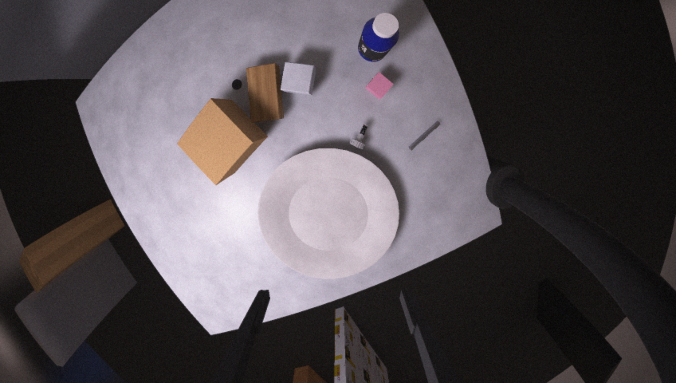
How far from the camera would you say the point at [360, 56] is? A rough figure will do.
39 centimeters
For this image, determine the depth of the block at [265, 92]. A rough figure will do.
37 centimeters
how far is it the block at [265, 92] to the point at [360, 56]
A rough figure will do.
17 centimeters
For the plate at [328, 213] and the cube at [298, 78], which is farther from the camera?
The plate
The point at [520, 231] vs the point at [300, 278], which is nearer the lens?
The point at [300, 278]
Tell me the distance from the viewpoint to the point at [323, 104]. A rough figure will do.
41 centimeters
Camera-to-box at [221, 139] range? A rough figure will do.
34 centimeters
